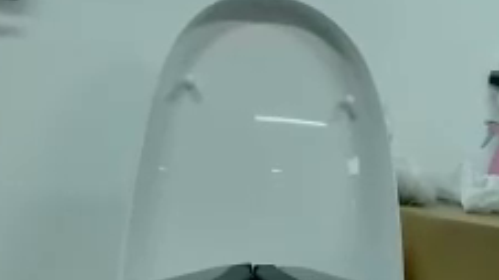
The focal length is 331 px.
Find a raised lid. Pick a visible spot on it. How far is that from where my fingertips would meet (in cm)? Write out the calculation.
Where the fingertips would meet: at (271, 255), depth ≈ 11.0 cm
Raised lid: at (264, 142), depth ≈ 50.3 cm
Ahead = object depth - fingertip depth = 50.3 - 11.0 = 39.3 cm
Right of the fingertips ≈ 1.5 cm
Down from the fingertips ≈ 0.6 cm
Distance = sqrt(ahead^2 + right^2 + down^2) = sqrt(39.3^2 + 1.5^2 + 0.6^2) = 39.3 cm
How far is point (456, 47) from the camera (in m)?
1.151
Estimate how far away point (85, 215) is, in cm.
66.0
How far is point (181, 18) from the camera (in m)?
0.794
